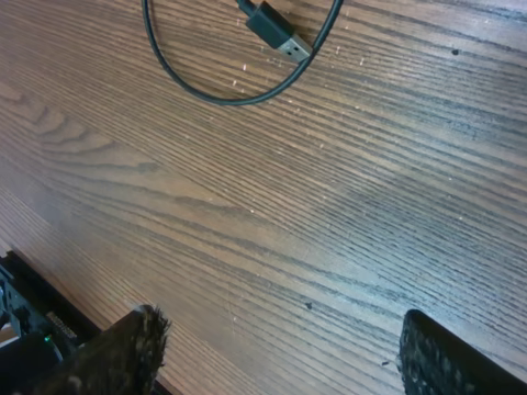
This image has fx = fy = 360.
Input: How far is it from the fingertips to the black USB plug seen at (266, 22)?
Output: Approximately 0.124 metres.
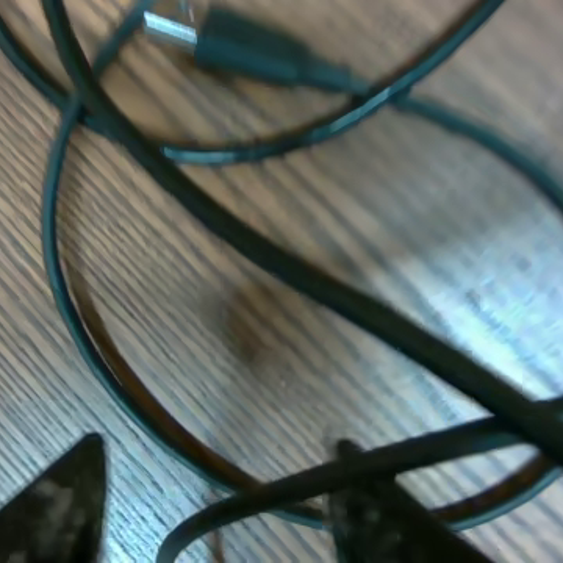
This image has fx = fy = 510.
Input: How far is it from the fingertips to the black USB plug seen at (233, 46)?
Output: Approximately 0.094 metres.
